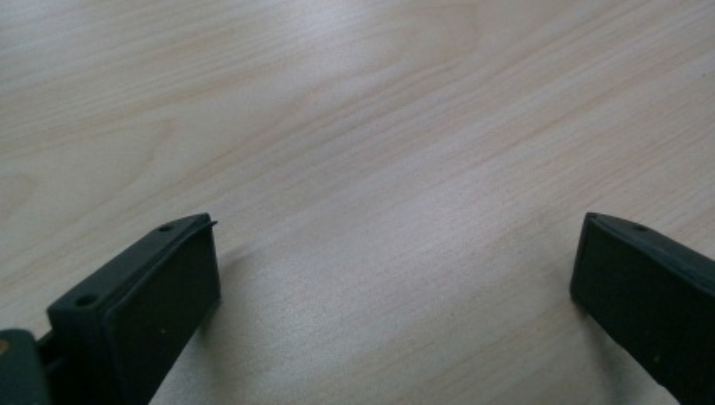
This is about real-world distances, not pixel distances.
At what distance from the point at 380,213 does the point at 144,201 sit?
0.073 metres

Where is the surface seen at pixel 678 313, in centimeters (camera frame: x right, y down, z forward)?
(5.4, 1.9, 6.1)

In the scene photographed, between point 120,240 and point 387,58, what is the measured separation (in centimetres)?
11.0

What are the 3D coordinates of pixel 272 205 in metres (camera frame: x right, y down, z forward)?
(-0.026, 0.001, 0.113)

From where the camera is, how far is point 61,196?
0.371 feet

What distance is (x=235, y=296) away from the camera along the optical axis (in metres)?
0.101

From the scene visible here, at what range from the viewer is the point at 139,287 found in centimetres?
6.1

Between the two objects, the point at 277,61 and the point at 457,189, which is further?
the point at 277,61

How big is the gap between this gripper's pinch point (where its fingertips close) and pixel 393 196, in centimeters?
0.8

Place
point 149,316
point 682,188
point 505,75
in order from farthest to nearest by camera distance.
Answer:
point 505,75 > point 682,188 > point 149,316

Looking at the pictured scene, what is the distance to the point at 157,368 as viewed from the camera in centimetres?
6.6

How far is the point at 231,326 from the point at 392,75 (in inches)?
3.98

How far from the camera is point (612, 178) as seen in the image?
11.5 cm

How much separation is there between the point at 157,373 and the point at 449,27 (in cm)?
15.0

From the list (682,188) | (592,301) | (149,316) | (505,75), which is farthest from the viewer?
(505,75)

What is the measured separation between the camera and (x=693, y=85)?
0.132 m

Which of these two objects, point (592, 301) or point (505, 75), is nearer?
point (592, 301)

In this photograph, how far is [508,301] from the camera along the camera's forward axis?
10.0cm

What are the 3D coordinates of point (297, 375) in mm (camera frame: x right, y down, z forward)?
(-14, 43, 90)

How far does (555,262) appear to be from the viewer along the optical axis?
10.4 cm

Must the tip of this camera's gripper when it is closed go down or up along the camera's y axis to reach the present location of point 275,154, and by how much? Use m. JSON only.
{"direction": "up", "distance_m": 0.022}

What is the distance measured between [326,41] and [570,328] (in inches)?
5.06

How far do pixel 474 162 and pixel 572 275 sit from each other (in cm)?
4.4

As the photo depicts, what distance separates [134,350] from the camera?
59 millimetres

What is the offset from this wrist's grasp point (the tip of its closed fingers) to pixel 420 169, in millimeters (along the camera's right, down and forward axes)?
(10, -17, 5)

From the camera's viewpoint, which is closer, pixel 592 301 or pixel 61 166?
pixel 592 301

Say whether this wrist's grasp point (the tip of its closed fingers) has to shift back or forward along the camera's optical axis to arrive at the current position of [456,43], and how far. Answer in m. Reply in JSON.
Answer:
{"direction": "forward", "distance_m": 0.031}
